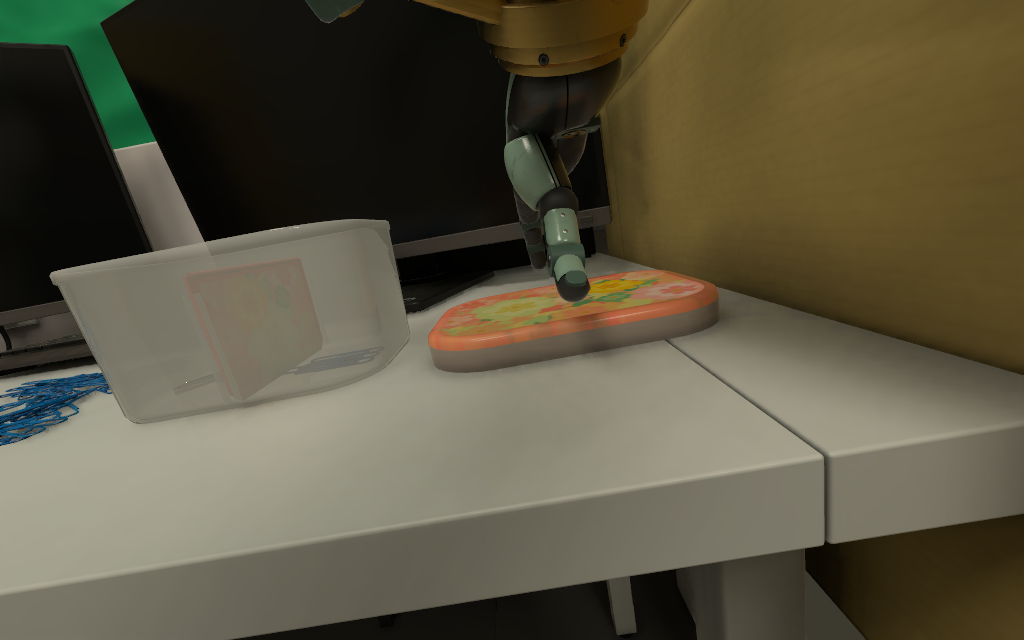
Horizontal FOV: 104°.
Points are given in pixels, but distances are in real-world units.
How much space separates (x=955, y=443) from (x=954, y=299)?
58 mm

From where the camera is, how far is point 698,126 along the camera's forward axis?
25.2 cm

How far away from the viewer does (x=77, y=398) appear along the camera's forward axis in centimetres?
27.1

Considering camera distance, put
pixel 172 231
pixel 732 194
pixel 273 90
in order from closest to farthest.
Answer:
pixel 732 194
pixel 273 90
pixel 172 231

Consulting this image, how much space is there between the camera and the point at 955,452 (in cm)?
9.0

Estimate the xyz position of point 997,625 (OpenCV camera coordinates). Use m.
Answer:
(0.153, 0.096, 0.126)

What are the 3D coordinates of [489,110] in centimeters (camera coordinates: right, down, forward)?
(-2.1, -19.1, 36.6)

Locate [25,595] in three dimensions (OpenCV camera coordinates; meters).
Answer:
(-0.117, 0.066, 0.096)

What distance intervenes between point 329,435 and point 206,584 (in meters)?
0.056

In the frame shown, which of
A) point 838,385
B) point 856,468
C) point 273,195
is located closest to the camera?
point 856,468

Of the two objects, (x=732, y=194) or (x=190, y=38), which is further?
(x=190, y=38)

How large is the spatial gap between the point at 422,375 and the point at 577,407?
0.294 feet

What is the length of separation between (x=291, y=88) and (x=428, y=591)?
491 millimetres

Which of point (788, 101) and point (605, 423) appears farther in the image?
point (788, 101)

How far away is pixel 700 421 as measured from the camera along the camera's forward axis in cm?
11.2

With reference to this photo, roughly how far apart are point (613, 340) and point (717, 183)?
0.135 meters

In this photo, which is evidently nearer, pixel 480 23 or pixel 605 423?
pixel 605 423

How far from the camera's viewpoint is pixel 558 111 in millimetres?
170

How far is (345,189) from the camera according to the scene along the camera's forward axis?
44.6 centimetres

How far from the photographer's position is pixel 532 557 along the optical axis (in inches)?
3.76

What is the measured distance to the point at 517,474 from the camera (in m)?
0.104

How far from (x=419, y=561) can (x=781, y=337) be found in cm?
15.3

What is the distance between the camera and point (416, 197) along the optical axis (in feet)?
1.386
